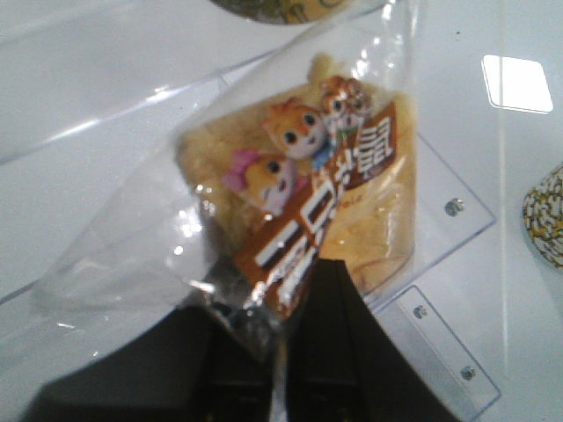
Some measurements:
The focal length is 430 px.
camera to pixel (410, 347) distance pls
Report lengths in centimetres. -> roughly 29.2 cm
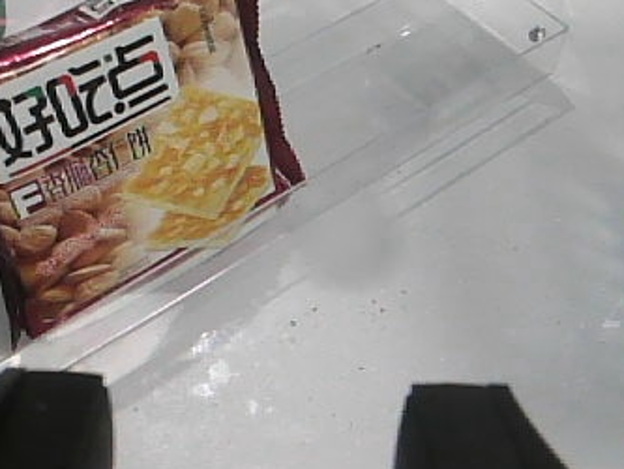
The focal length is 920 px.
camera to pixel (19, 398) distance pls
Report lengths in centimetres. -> roughly 10.5 cm
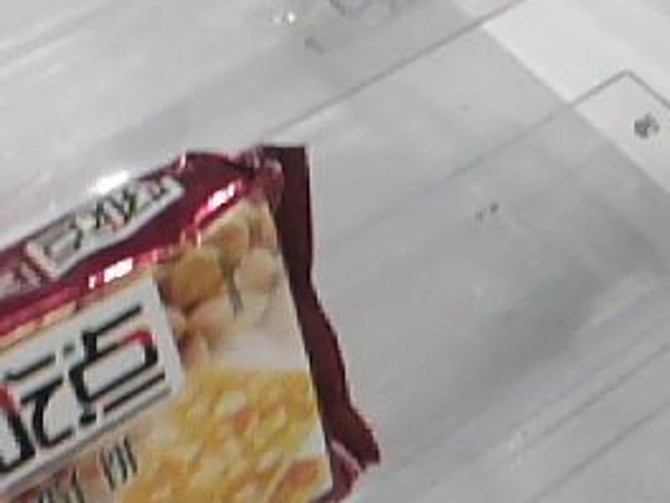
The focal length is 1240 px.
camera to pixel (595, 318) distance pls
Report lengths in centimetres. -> roughly 43.5 cm
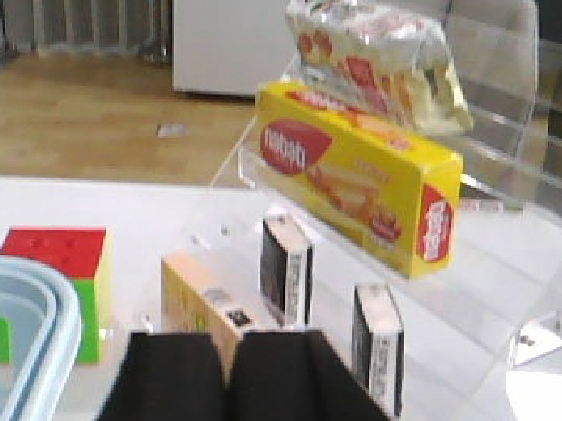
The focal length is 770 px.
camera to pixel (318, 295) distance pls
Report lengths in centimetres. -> roughly 62.5 cm
